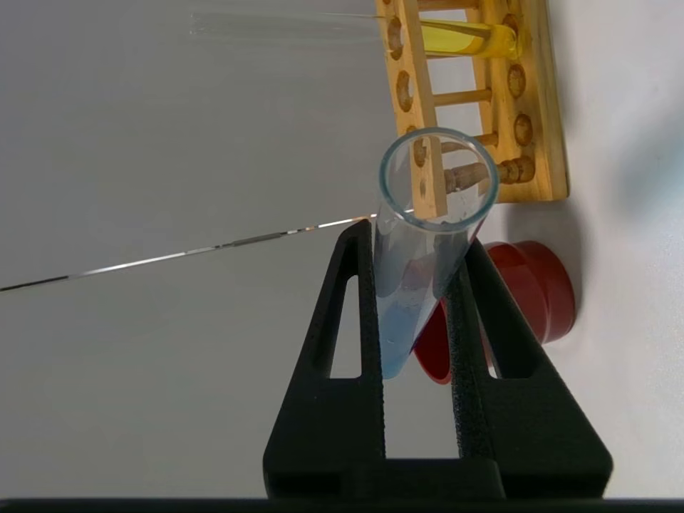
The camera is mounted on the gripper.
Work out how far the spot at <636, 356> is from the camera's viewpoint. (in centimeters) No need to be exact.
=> about 24 centimeters
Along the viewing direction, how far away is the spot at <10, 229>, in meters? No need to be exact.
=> about 0.39 meters
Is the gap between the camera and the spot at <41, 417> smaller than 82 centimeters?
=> yes
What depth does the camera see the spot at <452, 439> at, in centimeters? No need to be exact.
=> about 52 centimeters
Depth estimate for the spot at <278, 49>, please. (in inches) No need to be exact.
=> about 17 inches
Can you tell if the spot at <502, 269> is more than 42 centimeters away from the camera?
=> no
